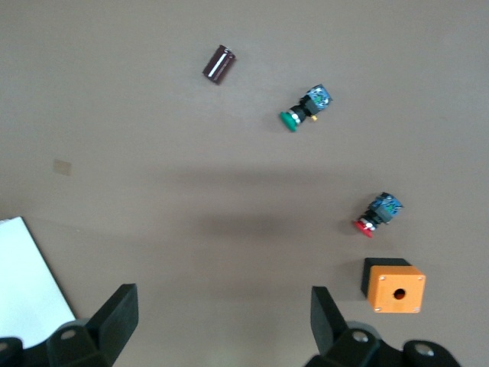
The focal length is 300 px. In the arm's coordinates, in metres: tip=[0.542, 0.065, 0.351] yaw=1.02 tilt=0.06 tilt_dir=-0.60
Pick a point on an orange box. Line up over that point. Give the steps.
Orange box: at (393, 285)
Where the gripper would land: (238, 182)
Gap right in the image ≈ 0.256 m
Gap up in the image ≈ -0.167 m
Image right, in the arm's axes = (cos(yaw), sin(yaw)) = (cos(1.02), sin(1.02)) = (0.523, 0.852)
Image up, in the arm's axes = (-sin(yaw), cos(yaw)) = (-0.852, 0.523)
Move = gap right × image right + gap up × image up = 0.256 × (0.523, 0.852) + (-0.167) × (-0.852, 0.523) = (0.276, 0.131) m
Goal = tip + move = (0.542, 0.065) + (0.276, 0.131) = (0.818, 0.196) m
Distance to move = √(0.276² + 0.131²) = 0.306 m
Lined up to begin with (within 0.02 m)? 0.306 ≥ 0.02, so no
